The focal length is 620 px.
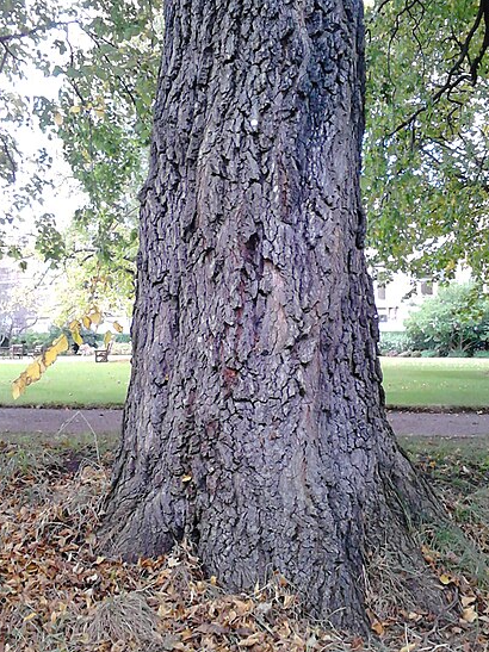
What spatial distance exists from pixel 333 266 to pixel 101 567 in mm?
1679

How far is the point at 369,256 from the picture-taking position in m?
10.9

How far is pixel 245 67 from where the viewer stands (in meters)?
2.71

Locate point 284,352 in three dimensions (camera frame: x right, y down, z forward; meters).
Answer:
(0.17, 0.11, 2.60)

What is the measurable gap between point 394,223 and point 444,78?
2.66 metres

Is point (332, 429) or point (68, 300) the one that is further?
point (68, 300)

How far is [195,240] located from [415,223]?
26.3 ft

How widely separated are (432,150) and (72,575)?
850 cm

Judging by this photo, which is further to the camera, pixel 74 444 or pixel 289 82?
pixel 74 444

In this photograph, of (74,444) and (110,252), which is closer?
(74,444)

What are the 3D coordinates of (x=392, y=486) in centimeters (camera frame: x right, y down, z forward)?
(71, 77, 297)

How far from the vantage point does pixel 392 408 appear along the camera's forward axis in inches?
368

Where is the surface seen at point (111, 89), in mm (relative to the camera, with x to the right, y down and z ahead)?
(-1485, -2639, 6939)

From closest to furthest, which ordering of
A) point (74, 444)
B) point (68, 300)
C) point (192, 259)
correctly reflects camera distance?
point (192, 259) → point (74, 444) → point (68, 300)

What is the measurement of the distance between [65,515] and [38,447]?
178cm

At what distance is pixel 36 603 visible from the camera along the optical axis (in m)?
2.57

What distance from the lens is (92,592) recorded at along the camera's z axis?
2.61 metres

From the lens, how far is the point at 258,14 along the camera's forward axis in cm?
271

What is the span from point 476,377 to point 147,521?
14587mm

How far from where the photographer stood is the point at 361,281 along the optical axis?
9.65 ft

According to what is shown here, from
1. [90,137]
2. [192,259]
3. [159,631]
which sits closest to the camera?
[159,631]

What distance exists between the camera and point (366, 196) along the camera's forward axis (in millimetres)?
7856

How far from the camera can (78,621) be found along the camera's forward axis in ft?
8.03
